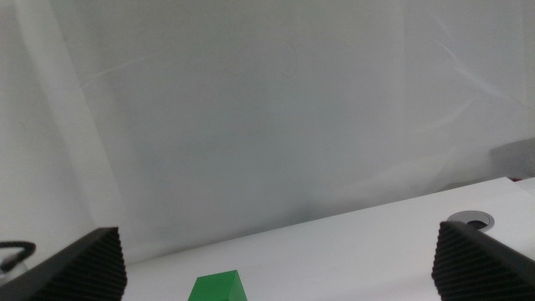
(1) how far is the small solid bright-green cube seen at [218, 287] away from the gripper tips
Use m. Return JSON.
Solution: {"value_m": 0.322}
